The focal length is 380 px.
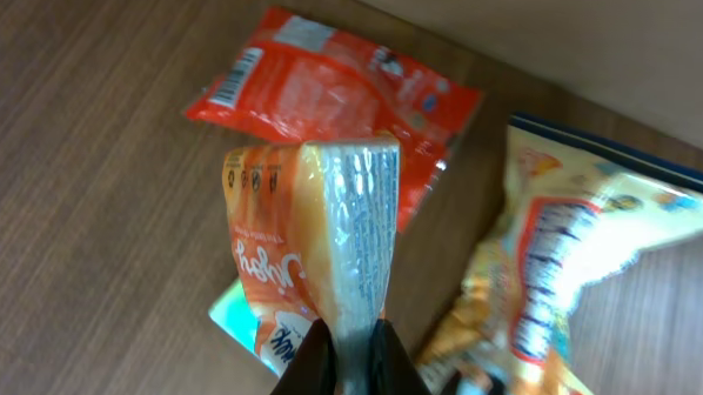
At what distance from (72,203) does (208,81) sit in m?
0.12

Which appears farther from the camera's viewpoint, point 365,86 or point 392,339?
point 365,86

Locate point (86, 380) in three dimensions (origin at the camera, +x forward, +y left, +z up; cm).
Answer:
(22.5, 15.8, -10.9)

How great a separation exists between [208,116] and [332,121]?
0.252 feet

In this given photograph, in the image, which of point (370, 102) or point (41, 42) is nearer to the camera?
point (370, 102)

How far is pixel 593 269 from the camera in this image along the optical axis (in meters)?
0.23

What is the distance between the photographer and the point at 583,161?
0.692 feet

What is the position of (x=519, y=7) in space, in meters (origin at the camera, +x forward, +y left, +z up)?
(0.251, -0.111, 0.126)

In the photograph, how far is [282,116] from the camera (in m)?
0.23

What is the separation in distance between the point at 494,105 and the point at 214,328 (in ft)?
0.84

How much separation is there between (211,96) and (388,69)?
0.379 ft

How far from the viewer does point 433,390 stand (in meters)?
0.21

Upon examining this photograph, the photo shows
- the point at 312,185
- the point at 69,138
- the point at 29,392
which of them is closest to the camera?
the point at 312,185

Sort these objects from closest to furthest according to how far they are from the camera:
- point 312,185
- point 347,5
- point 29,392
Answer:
point 312,185 → point 29,392 → point 347,5

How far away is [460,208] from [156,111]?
224mm

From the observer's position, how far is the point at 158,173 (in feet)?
0.84

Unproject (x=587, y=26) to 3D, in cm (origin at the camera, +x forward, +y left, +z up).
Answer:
(24.3, -15.2, 11.0)

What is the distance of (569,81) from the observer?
295 millimetres

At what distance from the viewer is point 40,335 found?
0.23 metres

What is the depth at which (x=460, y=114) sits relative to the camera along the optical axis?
262 millimetres

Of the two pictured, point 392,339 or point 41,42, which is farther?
point 41,42

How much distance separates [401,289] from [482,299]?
52 mm

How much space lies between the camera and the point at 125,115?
0.26 meters
